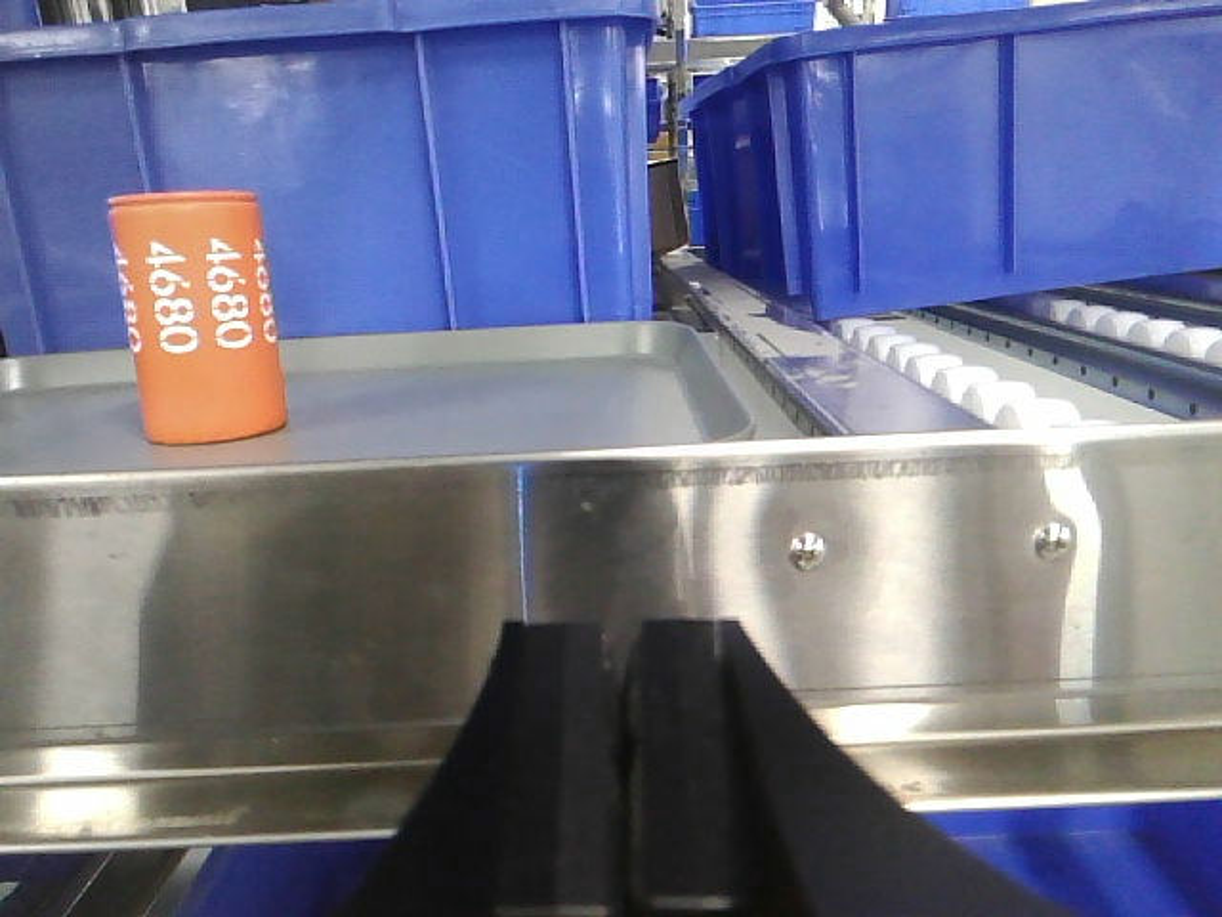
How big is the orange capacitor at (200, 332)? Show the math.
Actual size ≈ 8.5 cm
Edges: (182, 191), (215, 441)
Apparent size = √((215 − 182)² + (441 − 191)²) = 252 px
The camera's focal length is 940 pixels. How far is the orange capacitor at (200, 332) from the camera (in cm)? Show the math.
Distance from the camera = focal length × actual size ÷ apparent size = 940 × 8.5 ÷ 252 = 31.7 cm
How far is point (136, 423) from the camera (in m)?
0.38
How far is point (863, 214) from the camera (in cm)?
61.0
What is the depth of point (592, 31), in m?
0.44
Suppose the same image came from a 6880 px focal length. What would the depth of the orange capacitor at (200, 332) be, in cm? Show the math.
Distance from the camera = focal length × actual size ÷ apparent size = 6880 × 8.5 ÷ 252 = 232.1 cm
